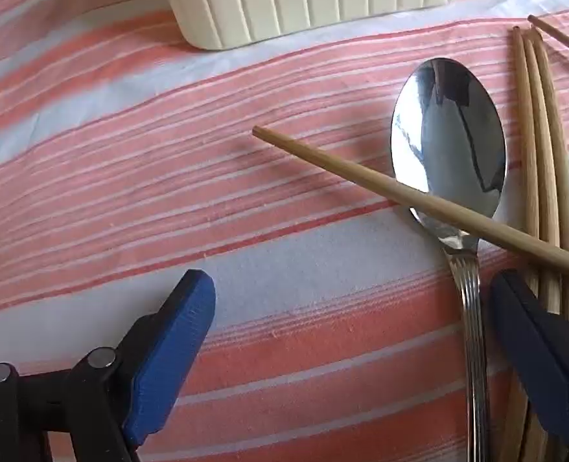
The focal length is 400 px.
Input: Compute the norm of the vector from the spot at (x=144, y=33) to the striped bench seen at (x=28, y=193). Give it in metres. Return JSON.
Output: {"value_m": 0.109}
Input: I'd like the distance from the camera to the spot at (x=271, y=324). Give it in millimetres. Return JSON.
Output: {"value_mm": 120}
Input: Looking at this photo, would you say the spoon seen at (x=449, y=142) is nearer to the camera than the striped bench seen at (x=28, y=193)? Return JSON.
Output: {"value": true}
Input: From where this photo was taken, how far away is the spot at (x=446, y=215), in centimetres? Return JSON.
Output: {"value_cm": 11.3}
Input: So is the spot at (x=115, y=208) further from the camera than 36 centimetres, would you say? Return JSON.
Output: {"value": false}
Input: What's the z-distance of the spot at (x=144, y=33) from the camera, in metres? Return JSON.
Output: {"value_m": 0.197}
